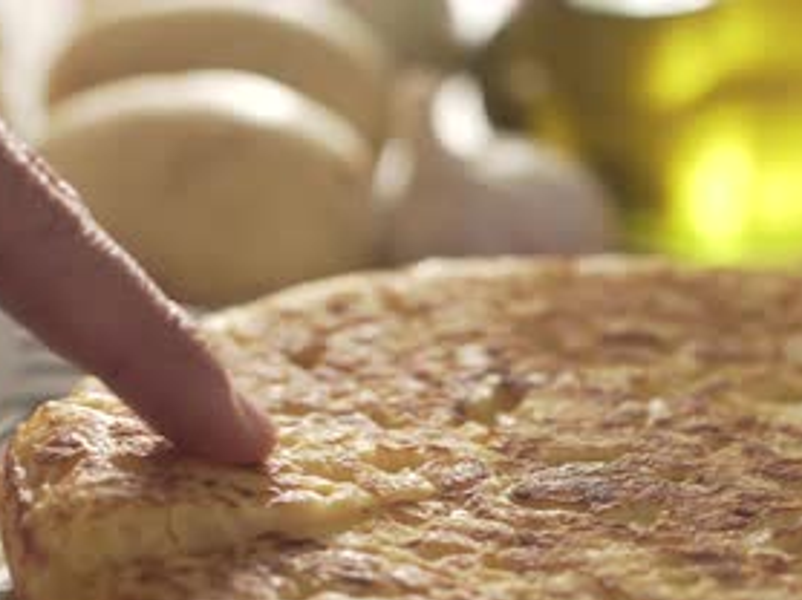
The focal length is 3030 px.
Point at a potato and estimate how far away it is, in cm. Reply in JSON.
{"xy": [217, 180], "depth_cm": 69.7}
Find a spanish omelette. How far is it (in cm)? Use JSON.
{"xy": [618, 578], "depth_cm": 48.5}
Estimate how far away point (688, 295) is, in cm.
59.4
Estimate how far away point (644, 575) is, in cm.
48.6
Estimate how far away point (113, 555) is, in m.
0.486
